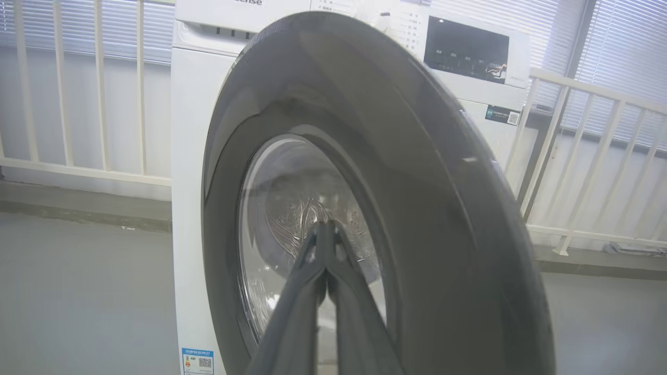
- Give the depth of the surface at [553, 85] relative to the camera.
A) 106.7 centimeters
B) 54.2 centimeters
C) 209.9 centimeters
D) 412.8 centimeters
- A) 106.7 centimeters
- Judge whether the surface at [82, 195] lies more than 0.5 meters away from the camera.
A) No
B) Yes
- B) Yes
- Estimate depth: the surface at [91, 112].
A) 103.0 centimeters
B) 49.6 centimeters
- A) 103.0 centimeters
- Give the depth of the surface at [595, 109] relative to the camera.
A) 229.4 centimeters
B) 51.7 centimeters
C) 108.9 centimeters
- C) 108.9 centimeters
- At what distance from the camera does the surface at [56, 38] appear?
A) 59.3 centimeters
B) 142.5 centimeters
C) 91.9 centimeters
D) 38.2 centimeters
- C) 91.9 centimeters
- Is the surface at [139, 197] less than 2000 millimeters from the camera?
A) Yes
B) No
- A) Yes
